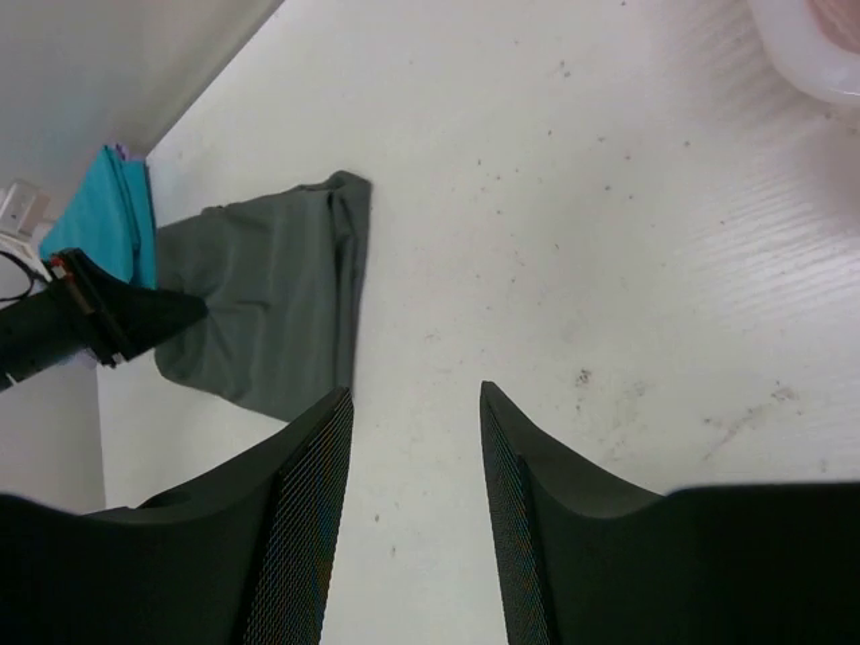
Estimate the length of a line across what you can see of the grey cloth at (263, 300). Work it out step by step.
Real span ≈ 20.5 cm
Edge pixels: (263, 198), (263, 413)
Apparent span = 413 - 198 = 215 px
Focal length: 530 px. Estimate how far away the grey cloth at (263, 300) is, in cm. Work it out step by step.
Distance = focal length · real span / apparent span = 530 · 20.5 / 215 = 50.5 cm
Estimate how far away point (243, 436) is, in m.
0.52
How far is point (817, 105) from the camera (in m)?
0.24
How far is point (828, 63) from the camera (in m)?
0.23
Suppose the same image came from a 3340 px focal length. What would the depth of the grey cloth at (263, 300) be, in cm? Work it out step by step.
Distance = focal length · real span / apparent span = 3340 · 20.5 / 215 = 318.5 cm
